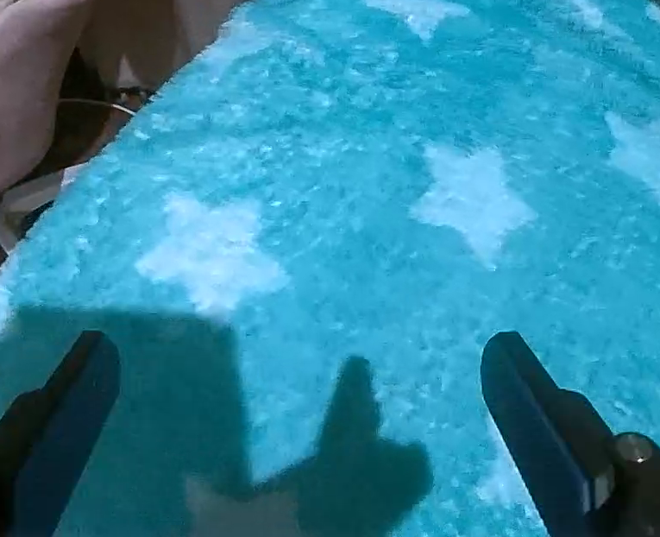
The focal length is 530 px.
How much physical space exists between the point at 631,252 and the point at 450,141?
0.102 meters

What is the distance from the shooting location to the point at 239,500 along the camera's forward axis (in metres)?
0.173

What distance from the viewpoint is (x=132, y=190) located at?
203 mm

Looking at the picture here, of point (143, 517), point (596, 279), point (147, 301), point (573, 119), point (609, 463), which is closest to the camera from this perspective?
point (609, 463)

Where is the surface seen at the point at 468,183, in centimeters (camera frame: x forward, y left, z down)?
(22.1, -6.0, -3.5)

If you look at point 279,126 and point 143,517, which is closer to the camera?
point 143,517

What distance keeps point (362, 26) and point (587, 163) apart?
0.418 feet

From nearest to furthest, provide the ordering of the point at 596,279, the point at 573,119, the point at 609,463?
the point at 609,463, the point at 596,279, the point at 573,119

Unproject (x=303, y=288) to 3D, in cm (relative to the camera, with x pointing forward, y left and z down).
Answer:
(20.0, 1.0, 0.8)

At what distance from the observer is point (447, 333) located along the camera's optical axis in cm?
20.1

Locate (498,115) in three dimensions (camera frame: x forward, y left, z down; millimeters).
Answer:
(233, -80, -70)

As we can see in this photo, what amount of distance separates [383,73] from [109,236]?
0.139m

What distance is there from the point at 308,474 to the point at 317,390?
0.101 feet

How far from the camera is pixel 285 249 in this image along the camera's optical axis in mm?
203

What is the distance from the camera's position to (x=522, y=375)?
3.90 inches

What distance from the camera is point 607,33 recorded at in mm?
247

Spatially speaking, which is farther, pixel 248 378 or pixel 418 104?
pixel 418 104

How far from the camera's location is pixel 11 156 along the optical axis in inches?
20.38

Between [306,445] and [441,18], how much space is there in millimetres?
206

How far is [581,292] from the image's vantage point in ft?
0.696

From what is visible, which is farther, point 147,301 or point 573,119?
point 573,119

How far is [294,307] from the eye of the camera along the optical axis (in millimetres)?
197

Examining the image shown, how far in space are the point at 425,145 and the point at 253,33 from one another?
0.094 m
